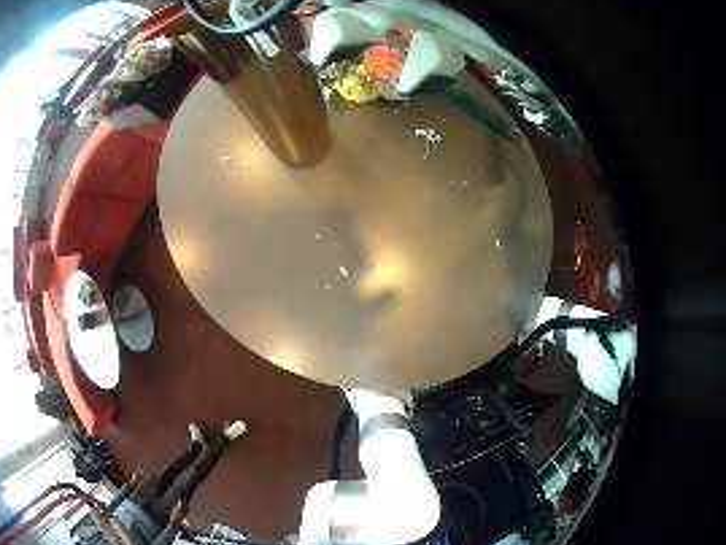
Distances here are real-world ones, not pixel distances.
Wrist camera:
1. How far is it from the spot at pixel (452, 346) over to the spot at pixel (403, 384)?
11.2 centimetres
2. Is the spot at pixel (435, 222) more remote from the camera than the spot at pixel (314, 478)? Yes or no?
No
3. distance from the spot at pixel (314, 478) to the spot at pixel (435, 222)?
189.4 centimetres
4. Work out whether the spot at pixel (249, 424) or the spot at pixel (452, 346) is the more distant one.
The spot at pixel (249, 424)
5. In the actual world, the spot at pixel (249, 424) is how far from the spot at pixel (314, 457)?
56.6 centimetres
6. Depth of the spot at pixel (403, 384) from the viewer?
35.3 centimetres
